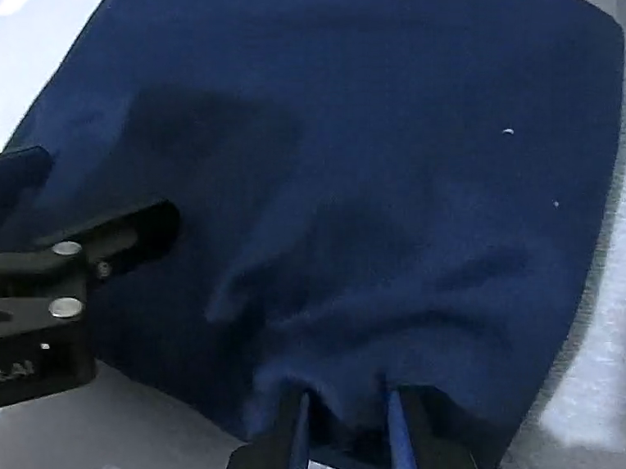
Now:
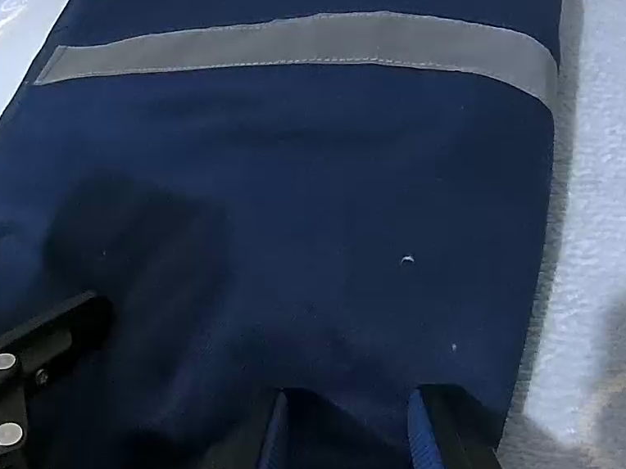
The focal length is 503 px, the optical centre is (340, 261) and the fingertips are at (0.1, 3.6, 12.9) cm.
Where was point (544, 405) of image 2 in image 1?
[620, 278]
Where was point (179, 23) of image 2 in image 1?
out of view
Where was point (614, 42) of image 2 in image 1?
out of view
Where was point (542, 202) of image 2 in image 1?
[616, 105]
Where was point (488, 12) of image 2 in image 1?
out of view
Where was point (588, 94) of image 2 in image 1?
out of view
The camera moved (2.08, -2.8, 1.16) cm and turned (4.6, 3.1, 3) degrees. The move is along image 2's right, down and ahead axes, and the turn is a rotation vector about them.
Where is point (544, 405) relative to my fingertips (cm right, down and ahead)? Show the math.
In image 1: (620, 278)
Lens distortion: too large to triangulate
Depth ≈ 12.4 cm
Right of the camera ≈ 5.5 cm
Down from the camera ≈ 3.9 cm
Offset = (right, down, depth) - fingertips = (5.5, 3.9, 12.4) - (0.1, 3.6, 12.9) = (5.4, 0.3, -0.5) cm
If I closed now, would that point be between the fingertips? no
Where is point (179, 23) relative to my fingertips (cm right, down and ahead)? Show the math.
In image 1: out of view, so can't triangulate
Depth ≈ 18.4 cm
Right of the camera ≈ -6.7 cm
Down from the camera ≈ -9.9 cm
Offset = (right, down, depth) - fingertips = (-6.7, -9.9, 18.4) - (0.1, 3.6, 12.9) = (-6.8, -13.5, 5.5) cm
If I closed now, would that point be between the fingertips? no
